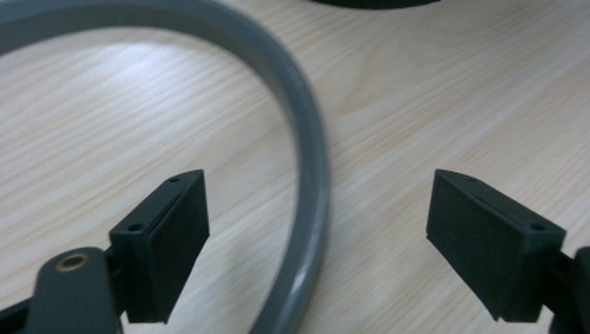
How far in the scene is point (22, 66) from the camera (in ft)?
0.588

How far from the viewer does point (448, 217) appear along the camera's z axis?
0.274ft

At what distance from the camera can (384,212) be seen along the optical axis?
0.132 metres

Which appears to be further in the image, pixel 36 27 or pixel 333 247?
pixel 36 27

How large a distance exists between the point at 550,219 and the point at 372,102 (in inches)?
3.74

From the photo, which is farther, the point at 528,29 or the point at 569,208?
the point at 528,29

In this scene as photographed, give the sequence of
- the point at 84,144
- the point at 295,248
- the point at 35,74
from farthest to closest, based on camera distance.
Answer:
the point at 35,74, the point at 84,144, the point at 295,248

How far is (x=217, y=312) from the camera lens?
114 mm

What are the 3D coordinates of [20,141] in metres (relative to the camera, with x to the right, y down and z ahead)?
(-0.141, -0.013, 0.154)

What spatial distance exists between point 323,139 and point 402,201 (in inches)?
1.76

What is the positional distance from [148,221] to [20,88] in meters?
0.174

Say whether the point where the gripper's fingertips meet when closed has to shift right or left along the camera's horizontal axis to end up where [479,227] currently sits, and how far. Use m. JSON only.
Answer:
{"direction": "right", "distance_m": 0.035}

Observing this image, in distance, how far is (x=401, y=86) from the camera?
166 mm

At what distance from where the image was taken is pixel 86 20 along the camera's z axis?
190 mm

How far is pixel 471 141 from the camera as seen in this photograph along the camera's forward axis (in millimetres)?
148

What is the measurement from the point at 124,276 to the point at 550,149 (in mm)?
183

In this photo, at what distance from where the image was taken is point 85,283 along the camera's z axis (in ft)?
0.177

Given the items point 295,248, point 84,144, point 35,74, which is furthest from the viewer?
point 35,74

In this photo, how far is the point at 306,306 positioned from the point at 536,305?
7.3 centimetres

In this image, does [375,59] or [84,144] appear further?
[375,59]

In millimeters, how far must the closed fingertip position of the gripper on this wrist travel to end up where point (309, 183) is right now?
13

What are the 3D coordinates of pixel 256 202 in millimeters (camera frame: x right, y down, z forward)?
(-17, 16, 135)

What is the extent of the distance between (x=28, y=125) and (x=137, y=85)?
0.058m

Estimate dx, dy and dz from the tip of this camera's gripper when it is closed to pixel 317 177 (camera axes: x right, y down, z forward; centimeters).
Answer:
(0.0, -0.3, 1.3)

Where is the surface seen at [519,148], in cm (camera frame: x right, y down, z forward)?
(11.0, -0.9, 14.6)

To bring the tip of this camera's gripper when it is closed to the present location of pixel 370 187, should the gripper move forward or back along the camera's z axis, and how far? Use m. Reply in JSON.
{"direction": "forward", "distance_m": 0.024}

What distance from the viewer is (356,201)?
0.135 meters
